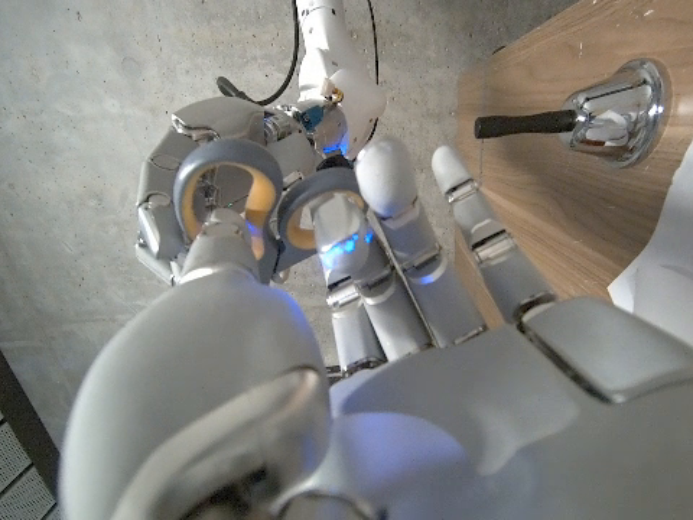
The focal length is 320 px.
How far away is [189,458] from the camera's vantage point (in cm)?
4.7

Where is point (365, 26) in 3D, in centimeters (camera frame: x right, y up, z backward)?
(5.1, 51.3, -78.2)

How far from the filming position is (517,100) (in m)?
0.449

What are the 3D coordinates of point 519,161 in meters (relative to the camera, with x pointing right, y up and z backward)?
(0.256, 0.134, -0.456)

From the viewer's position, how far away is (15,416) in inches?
48.13

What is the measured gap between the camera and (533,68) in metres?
0.399

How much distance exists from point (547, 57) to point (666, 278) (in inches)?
11.08

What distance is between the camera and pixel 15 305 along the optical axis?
1129mm

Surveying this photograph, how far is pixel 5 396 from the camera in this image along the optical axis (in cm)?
120.0

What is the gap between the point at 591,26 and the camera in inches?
11.27

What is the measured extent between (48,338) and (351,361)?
4.773 feet

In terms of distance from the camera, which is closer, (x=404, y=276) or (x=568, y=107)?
(x=404, y=276)

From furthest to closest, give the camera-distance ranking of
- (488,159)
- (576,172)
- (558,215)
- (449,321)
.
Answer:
(488,159)
(558,215)
(576,172)
(449,321)

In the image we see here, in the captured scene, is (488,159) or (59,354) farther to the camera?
(59,354)

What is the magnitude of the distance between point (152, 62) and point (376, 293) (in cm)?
99.6

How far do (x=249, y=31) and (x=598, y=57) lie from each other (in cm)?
77.5

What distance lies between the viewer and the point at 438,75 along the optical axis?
2.625ft
